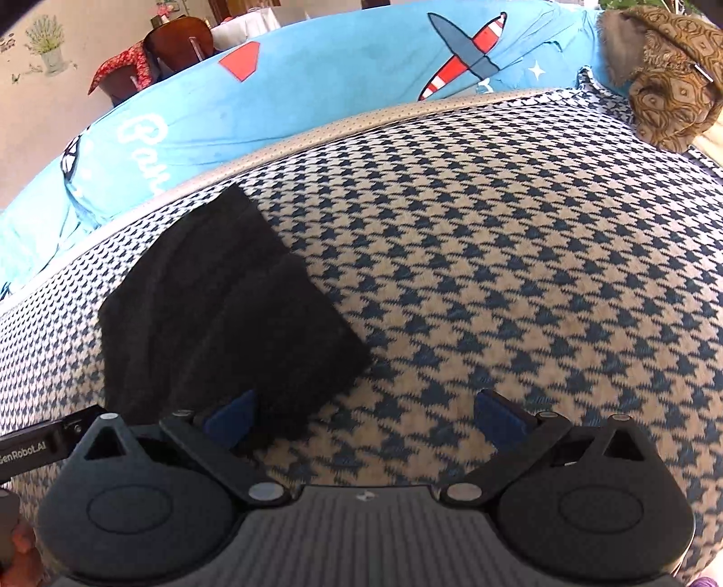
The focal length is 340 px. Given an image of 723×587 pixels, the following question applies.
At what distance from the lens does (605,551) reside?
0.033m

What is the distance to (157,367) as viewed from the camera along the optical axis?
0.186 metres

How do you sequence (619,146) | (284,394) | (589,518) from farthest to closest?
1. (619,146)
2. (284,394)
3. (589,518)

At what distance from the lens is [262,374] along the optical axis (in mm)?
162

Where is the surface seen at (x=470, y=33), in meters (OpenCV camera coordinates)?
(0.149, -0.394, 0.333)

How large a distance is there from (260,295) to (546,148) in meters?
0.303

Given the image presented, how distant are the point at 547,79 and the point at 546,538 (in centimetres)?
57.6

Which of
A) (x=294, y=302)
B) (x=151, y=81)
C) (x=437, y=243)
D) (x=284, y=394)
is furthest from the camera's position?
(x=151, y=81)

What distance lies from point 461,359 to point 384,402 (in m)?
0.046

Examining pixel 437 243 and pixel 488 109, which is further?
pixel 488 109

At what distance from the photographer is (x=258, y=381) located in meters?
0.159

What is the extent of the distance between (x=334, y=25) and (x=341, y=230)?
1.058 ft

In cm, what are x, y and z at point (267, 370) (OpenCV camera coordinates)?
(-4.9, 2.9, 16.3)

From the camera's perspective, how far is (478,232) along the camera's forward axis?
225mm

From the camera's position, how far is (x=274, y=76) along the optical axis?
1.155 ft

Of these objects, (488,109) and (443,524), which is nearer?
(443,524)

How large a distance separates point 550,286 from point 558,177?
0.132 meters

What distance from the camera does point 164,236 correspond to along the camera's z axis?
0.805 feet

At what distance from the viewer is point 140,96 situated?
337 millimetres

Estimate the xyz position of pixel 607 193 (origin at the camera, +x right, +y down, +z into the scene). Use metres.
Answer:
(0.208, -0.103, 0.218)

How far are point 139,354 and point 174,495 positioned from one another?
7.72 inches

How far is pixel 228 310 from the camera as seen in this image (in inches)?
7.17
